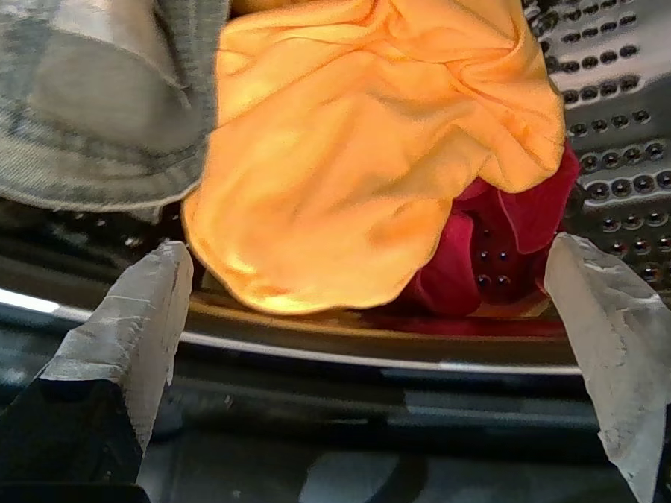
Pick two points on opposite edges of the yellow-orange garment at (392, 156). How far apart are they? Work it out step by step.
True span: about 12.9 cm
Opposite edges: (208, 156), (561, 156)
Span in pixels = 561 - 208 = 353 px
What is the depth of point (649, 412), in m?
0.080
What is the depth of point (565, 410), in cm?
16.0
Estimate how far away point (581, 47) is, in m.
0.305
